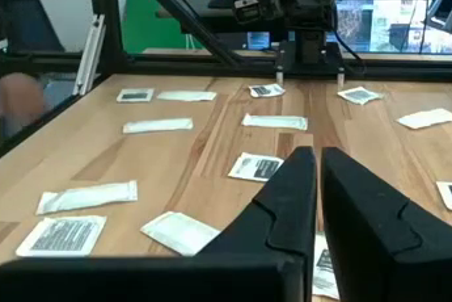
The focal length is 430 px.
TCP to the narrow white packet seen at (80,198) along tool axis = 25cm.
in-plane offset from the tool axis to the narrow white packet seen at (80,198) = 20cm left, 19cm down.
